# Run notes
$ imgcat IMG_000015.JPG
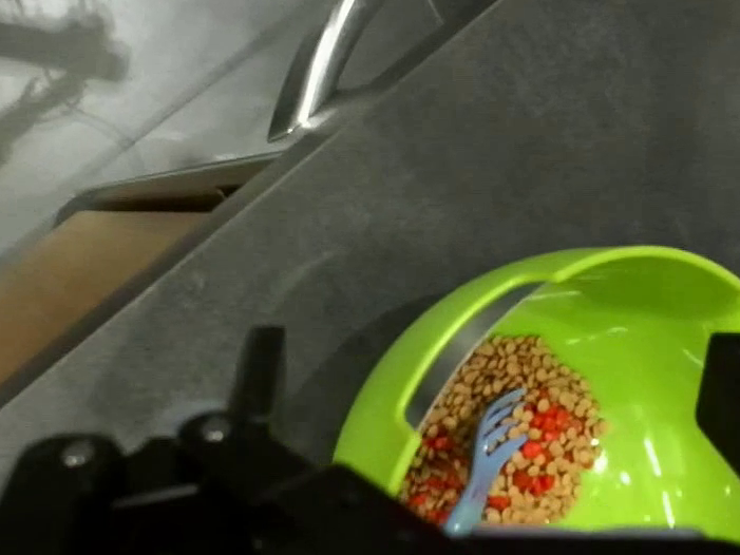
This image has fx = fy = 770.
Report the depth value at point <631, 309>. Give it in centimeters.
About 29.0cm from the camera.
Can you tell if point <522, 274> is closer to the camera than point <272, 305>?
Yep.
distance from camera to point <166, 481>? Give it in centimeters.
Estimated at 11.1cm.
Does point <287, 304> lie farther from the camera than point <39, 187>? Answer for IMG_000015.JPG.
Nope.
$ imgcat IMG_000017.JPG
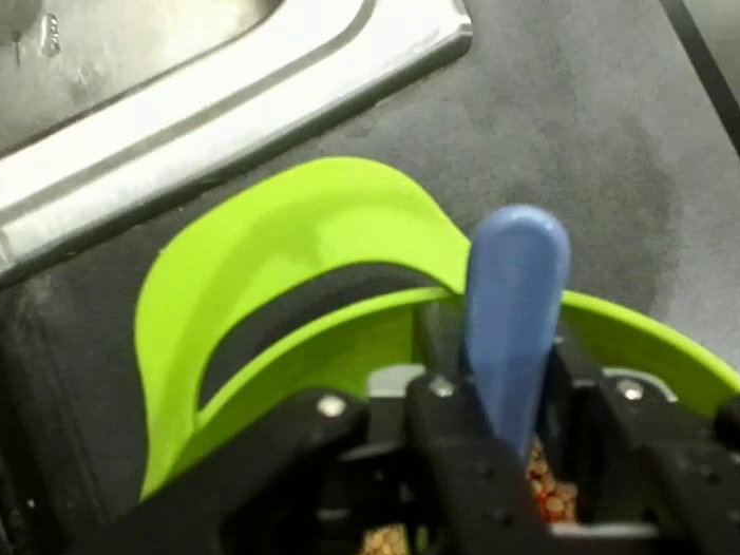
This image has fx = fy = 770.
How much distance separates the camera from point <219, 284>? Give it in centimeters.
I'd estimate 19.8cm.
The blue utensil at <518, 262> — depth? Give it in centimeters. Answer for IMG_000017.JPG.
Its depth is about 14.3cm.
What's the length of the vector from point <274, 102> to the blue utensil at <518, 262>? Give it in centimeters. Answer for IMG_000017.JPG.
I'd say 16.0cm.
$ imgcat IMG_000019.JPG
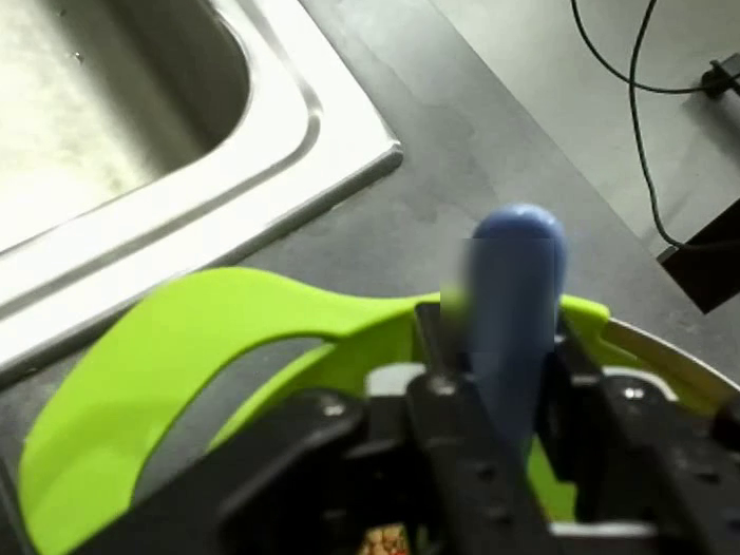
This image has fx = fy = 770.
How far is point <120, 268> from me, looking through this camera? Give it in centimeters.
That's 28.0cm.
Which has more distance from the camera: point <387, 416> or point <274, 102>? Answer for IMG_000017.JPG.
Looks like point <274, 102>.
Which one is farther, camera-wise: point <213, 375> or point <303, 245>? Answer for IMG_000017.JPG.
It would be point <213, 375>.
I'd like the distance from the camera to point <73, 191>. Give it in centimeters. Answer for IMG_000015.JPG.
I'd estimate 103.4cm.
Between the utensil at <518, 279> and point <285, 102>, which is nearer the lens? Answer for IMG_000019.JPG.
The utensil at <518, 279> is nearer.
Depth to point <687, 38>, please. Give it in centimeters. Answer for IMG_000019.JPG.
Roughly 166.5cm from the viewpoint.
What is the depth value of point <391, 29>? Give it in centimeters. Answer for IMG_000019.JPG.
35.4cm from the camera.
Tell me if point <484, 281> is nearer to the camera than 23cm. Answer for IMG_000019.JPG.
Yep.
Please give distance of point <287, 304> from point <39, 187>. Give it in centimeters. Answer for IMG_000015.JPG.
84.8cm
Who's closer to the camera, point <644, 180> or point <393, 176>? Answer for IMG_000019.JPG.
Going with point <393, 176>.
